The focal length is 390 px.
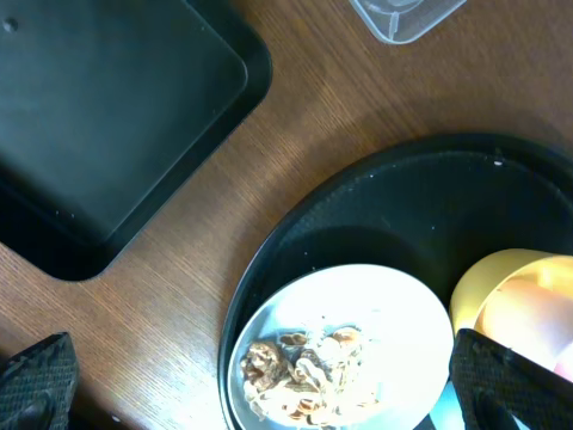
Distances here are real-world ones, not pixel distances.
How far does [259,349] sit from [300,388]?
0.152 feet

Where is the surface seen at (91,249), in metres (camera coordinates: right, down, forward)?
(-0.135, 0.023, 0.260)

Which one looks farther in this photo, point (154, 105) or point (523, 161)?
point (523, 161)

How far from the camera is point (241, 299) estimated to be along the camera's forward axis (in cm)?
28.4

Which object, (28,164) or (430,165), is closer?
(28,164)

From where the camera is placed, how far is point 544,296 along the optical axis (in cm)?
29.7

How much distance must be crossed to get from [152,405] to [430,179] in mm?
285

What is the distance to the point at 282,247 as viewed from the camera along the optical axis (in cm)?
29.1

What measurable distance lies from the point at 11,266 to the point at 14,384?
0.772ft

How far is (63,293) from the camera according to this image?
27.1 centimetres

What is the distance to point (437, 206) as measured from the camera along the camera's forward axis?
1.013ft

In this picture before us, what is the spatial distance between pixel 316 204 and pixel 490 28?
17.6 cm

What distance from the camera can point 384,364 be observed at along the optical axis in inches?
13.11

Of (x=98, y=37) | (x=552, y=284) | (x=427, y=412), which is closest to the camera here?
(x=98, y=37)

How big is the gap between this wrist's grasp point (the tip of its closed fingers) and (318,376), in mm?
235

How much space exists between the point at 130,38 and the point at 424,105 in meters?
0.21

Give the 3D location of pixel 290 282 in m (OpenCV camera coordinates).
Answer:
(0.003, 0.052, 0.301)

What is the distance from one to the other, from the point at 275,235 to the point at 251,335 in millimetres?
83

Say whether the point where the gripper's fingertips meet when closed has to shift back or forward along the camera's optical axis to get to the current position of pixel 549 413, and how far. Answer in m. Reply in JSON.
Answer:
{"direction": "back", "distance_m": 0.029}

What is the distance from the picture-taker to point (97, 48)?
23.1 centimetres

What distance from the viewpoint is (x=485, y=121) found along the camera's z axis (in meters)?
0.30

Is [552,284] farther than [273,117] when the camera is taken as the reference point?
Yes

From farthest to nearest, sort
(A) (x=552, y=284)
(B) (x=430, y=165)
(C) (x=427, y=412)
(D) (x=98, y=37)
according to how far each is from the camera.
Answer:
(C) (x=427, y=412) → (A) (x=552, y=284) → (B) (x=430, y=165) → (D) (x=98, y=37)

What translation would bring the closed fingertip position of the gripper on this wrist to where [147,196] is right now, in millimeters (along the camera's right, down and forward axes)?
(-89, -47, 165)

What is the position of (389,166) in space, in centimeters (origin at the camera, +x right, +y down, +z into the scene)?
(7.6, -3.6, 29.1)

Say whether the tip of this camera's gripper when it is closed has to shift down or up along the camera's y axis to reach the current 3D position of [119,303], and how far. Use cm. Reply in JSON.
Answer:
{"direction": "down", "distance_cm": 3.2}

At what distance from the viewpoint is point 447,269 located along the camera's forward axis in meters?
0.33
